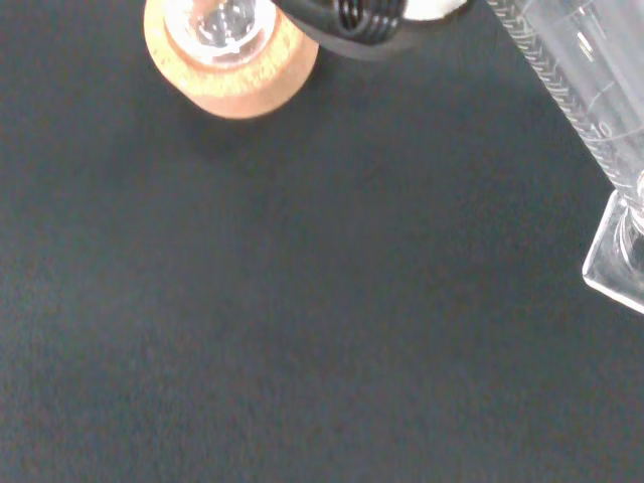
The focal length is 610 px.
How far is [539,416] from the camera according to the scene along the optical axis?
0.880ft

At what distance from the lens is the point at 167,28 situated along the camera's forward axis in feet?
0.933

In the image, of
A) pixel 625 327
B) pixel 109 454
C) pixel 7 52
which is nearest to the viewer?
pixel 625 327

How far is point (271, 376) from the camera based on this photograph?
0.291m

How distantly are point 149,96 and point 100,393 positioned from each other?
0.153 meters

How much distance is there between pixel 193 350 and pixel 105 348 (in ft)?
0.151

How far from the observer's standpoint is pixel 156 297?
30.6 centimetres

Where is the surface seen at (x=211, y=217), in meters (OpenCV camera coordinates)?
(-0.056, -0.012, 0.307)

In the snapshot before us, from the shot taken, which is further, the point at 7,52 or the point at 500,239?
the point at 7,52

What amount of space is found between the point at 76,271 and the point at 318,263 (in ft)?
0.411

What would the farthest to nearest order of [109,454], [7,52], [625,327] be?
1. [7,52]
2. [109,454]
3. [625,327]

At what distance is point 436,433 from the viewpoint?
0.275 meters

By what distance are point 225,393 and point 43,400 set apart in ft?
0.309

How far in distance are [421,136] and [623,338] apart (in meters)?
0.126

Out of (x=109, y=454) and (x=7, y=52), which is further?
(x=7, y=52)

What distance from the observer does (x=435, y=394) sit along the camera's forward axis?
0.277m

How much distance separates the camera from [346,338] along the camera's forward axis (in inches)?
11.30

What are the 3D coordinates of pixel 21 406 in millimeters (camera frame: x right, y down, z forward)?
(-152, 82, 310)

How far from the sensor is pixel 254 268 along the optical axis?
299mm

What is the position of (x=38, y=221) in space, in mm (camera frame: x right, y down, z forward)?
(-149, -11, 323)

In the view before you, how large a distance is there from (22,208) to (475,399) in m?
0.247

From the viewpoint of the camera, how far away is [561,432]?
26.6 centimetres
